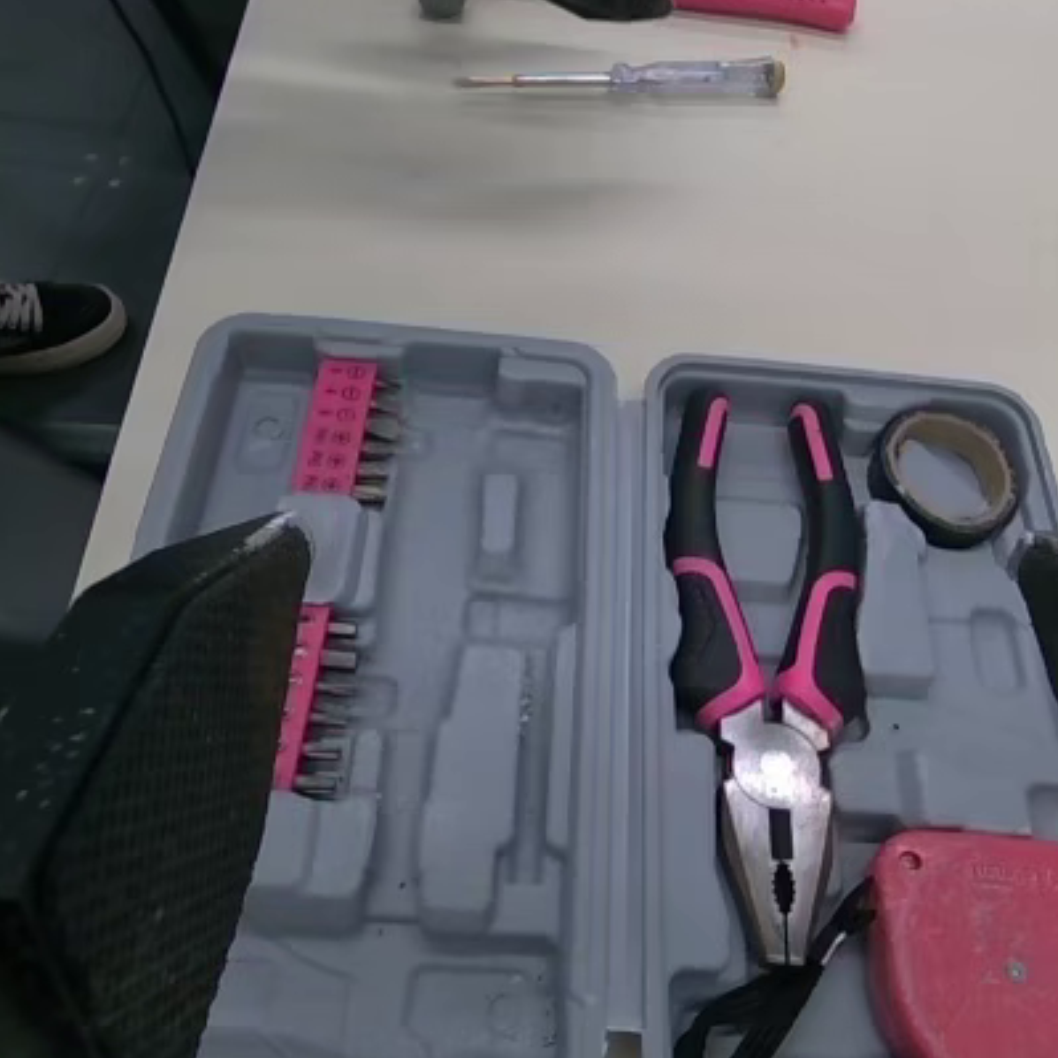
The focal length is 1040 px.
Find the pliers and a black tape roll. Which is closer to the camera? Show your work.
Pliers: pixel (775, 727), depth ≈ 25.0 cm
Black tape roll: pixel (940, 428), depth ≈ 30.8 cm
Comparison: 25.0 < 30.8
Answer: pliers
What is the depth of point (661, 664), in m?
0.255
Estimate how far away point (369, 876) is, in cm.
22.7
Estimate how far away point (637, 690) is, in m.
0.250
